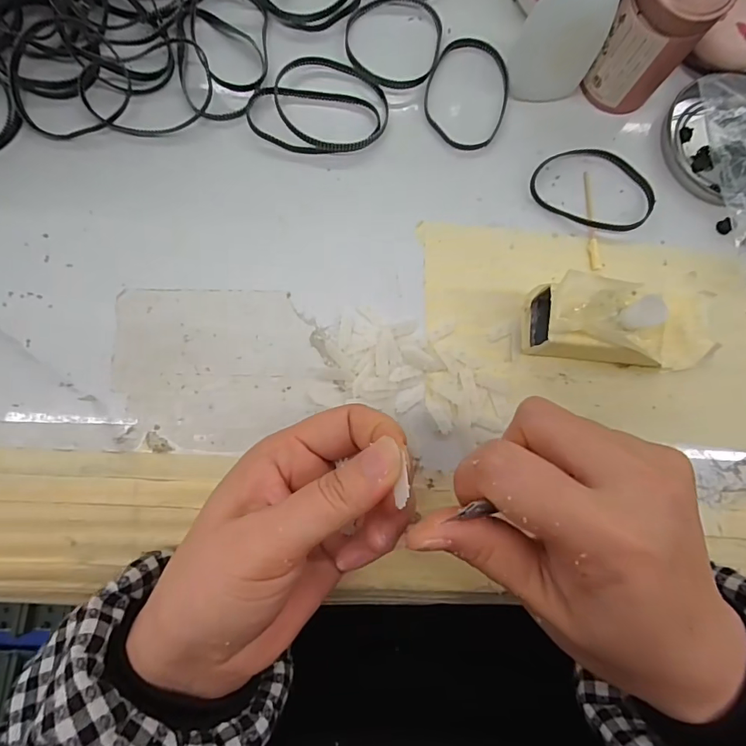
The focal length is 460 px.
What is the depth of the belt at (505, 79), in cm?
26.6
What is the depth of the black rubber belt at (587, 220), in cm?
26.5
